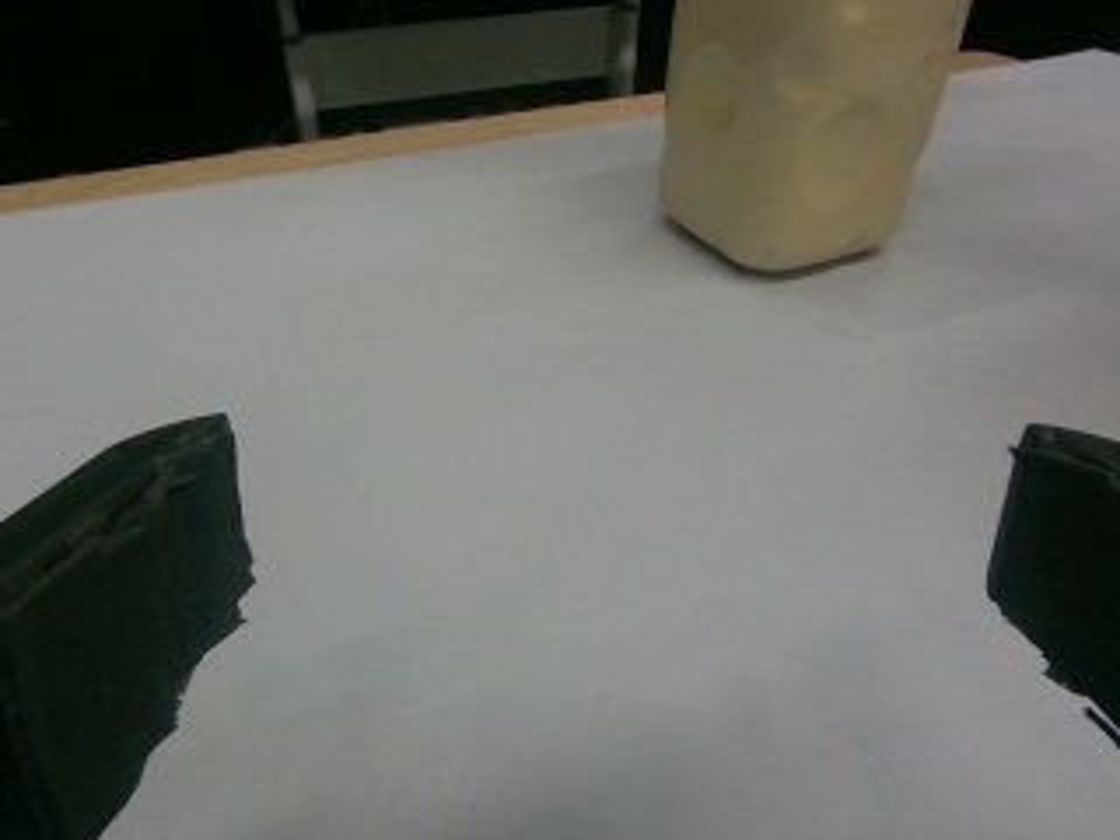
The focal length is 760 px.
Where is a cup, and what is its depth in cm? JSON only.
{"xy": [803, 120], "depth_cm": 25.6}
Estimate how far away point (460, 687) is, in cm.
16.4
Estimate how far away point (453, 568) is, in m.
0.189
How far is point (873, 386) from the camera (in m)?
0.248
